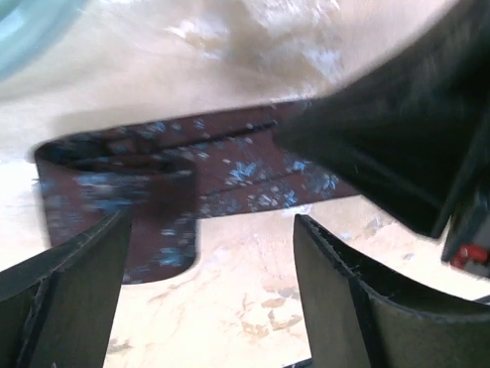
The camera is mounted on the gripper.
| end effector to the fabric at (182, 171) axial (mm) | 36 |
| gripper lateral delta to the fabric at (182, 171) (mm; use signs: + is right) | -15 |
